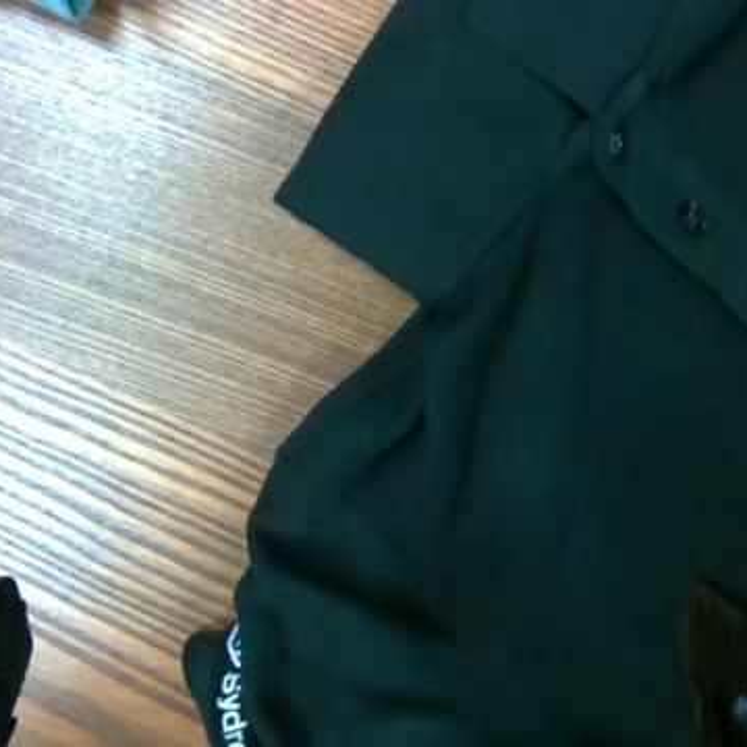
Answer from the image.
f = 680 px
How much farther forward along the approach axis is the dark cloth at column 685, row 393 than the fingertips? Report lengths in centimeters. 14.7 centimeters.
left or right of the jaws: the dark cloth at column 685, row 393 Right.
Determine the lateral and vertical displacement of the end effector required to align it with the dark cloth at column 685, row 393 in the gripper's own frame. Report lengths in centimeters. 12.0 centimeters right, 4.1 centimeters down.
